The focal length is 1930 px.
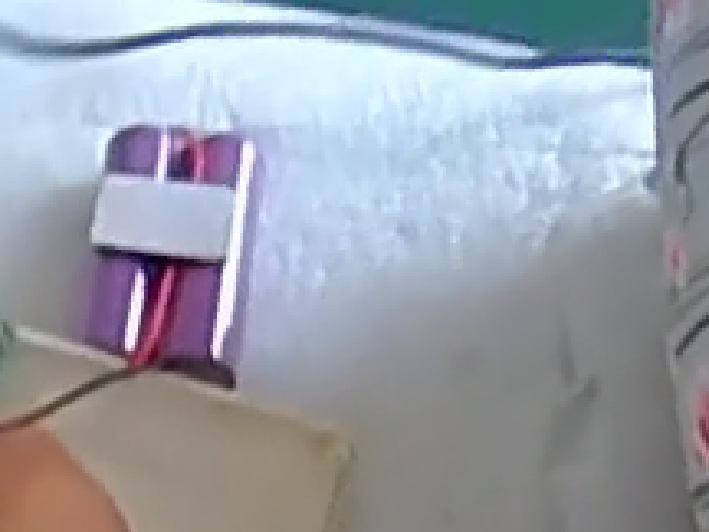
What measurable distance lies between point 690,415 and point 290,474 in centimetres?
8.7

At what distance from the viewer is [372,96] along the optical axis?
0.470 m

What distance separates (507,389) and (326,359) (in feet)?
0.127

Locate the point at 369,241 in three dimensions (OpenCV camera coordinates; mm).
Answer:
(3, -6, 442)

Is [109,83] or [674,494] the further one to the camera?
[109,83]

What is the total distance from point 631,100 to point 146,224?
0.449 feet

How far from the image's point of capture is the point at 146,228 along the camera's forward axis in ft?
1.349

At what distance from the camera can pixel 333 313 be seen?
0.426 m

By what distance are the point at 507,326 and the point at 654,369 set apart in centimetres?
3.3

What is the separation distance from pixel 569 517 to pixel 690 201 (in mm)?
95

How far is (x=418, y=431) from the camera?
404 millimetres

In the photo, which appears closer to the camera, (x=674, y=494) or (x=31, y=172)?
(x=674, y=494)

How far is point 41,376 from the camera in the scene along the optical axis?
38.0 centimetres

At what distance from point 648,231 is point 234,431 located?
0.115 m

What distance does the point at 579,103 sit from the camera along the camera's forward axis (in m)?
0.482

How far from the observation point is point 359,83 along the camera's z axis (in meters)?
0.471

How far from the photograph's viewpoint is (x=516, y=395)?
414 millimetres

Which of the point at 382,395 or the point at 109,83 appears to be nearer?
the point at 382,395

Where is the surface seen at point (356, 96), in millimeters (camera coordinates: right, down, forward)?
(0, -41, 469)

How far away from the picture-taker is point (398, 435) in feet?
1.320

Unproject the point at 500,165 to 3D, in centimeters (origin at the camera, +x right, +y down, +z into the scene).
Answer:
(3.5, -2.4, 46.4)
